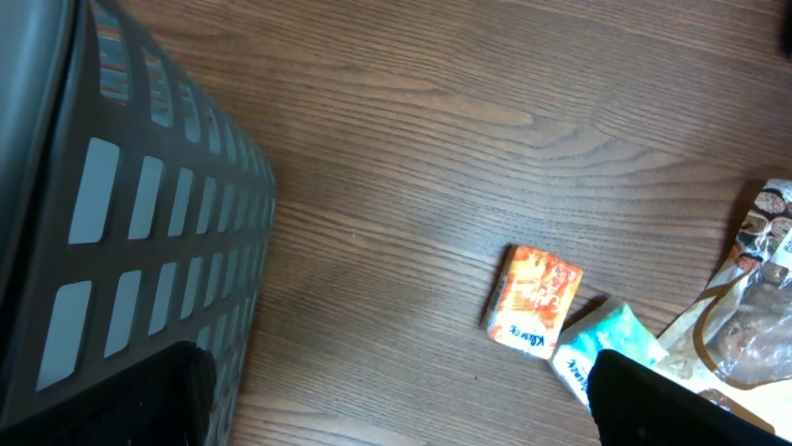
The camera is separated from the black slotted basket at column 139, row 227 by 5.1 inches.
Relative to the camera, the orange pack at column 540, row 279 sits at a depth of 12.0 inches.
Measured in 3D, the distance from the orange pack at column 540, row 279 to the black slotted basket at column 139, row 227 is 10.4 inches.
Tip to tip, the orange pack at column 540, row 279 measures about 3.0 inches.
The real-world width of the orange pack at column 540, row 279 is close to 2.2 inches.
